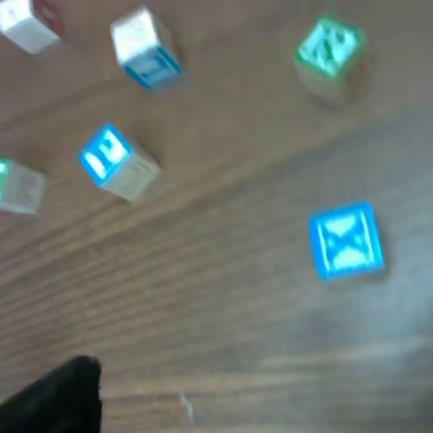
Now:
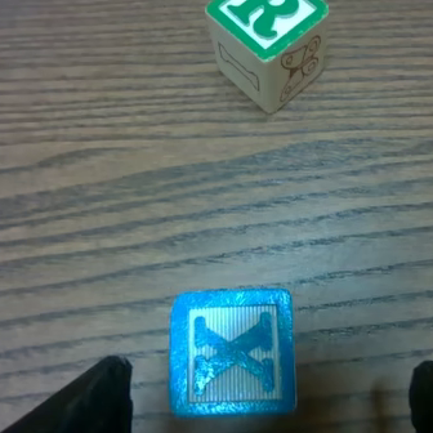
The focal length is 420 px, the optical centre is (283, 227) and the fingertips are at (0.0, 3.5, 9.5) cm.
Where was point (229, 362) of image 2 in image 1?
[344, 247]
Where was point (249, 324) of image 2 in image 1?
[350, 224]
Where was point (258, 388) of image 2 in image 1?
[361, 257]
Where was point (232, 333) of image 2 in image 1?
[342, 231]
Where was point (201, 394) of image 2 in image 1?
[333, 267]
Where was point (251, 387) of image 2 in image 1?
[358, 257]
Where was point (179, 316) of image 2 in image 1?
[313, 229]
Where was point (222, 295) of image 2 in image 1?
[333, 214]
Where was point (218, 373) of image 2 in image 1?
[339, 254]
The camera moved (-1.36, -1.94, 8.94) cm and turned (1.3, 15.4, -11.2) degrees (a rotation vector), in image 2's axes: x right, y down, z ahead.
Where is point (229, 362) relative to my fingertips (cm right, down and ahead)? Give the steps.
Match in image 1: (344, 247)
Lens distortion: small
Corrected for the turn = (344, 247) rotated by (-1.3, -15.4, 11.2) degrees = (225, 257)
Disparity in y = 257 - 362 = -105 px
Pixels from centre = 257 - 227 = 30 px
Depth = (focal length × move down - pixels from centre × move ahead) / disparity = (420 × (-1.94) - 30 × 8.94) / (-105) = (-814.8 - 268.2) / (-105) = -1083 / (-105) = 10.3 cm
Right of the camera = (x - centre x) × depth / focal length = (229 - 283) × 10.3 / 420 = -1.3 cm
Down from the camera = (y - centre y) × depth / focal length = (362 - 227) × 10.3 / 420 = 3.3 cm
From the fingertips = (right, down, depth) - fingertips = (-1.3, 3.3, 10.3) - (0.0, 3.5, 9.5) = (-1.3, -0.2, 0.8) cm
Between the fingers? maybe
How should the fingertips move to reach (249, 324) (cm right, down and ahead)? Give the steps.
Match in image 1: (350, 224)
Lens distortion: small
Corrected for the turn = (350, 224) rotated by (-1.3, -15.4, 11.2) degrees = (235, 235)
Disparity in y = 235 - 324 = -89 px
Pixels from centre = 235 - 227 = 8 px
Depth = (focal length × move down - pixels from centre × move ahead) / disparity = (420 × (-1.94) - 8 × 8.94) / (-89) = (-814.8 - 71.52) / (-89) = -886.32 / (-89) = 10.0 cm
Right of the camera = (x - centre x) × depth / focal length = (249 - 283) × 10.0 / 420 = -0.8 cm
Down from the camera = (y - centre y) × depth / focal length = (324 - 227) × 10.0 / 420 = 2.3 cm
From the fingertips = (right, down, depth) - fingertips = (-0.8, 2.3, 10.0) - (0.0, 3.5, 9.5) = (-0.8, -1.2, 0.5) cm
Between the fingers? maybe
